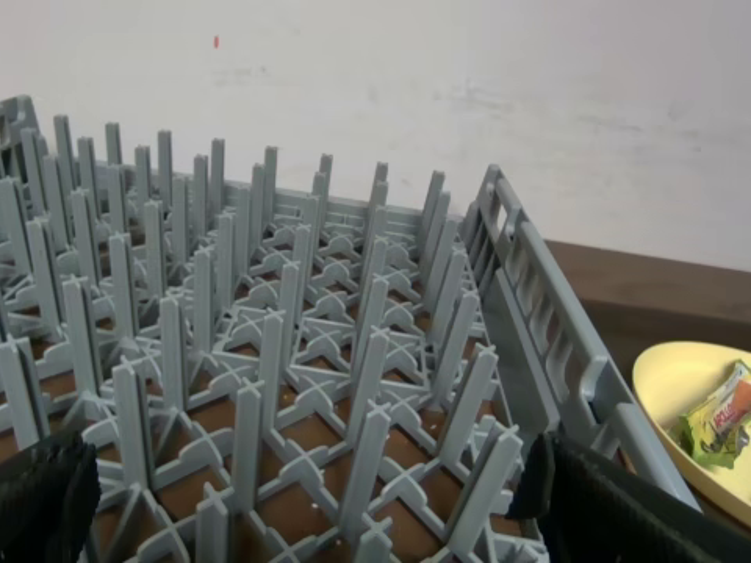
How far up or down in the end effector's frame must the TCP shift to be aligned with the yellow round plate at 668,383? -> 16.0 cm down.
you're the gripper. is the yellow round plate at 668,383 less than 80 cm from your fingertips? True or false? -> True.
